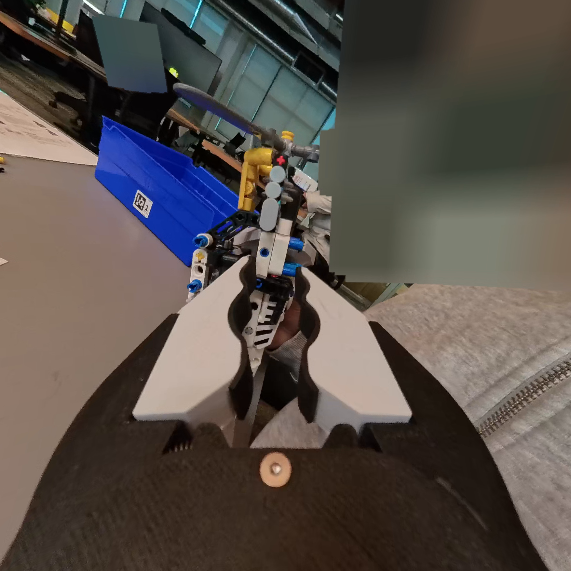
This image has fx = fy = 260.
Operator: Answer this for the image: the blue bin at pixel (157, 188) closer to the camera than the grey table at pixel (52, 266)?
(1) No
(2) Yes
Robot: 1
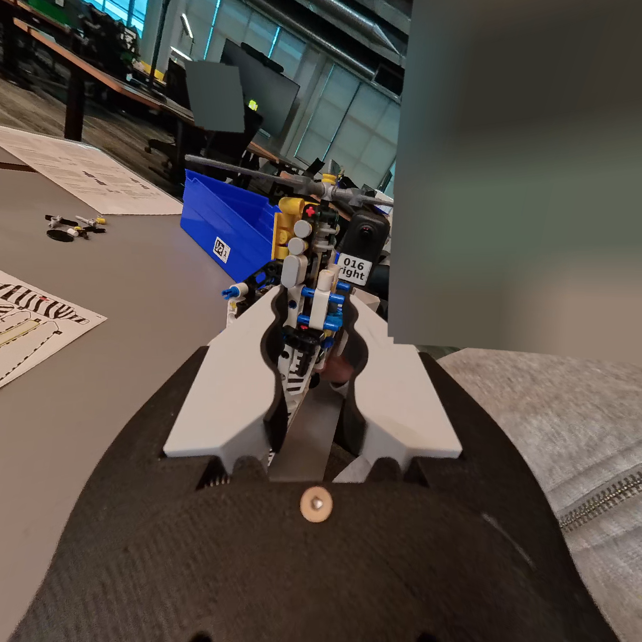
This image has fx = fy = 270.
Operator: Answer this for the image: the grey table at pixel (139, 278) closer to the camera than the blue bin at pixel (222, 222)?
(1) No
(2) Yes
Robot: 2
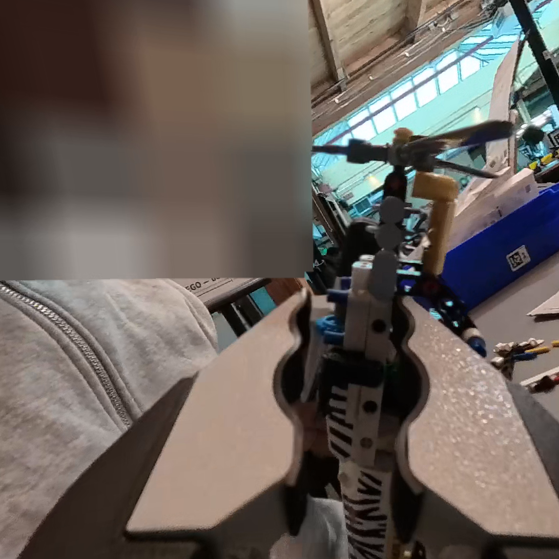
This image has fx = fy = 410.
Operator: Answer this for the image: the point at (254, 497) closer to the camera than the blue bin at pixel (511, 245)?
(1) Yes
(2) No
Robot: 1
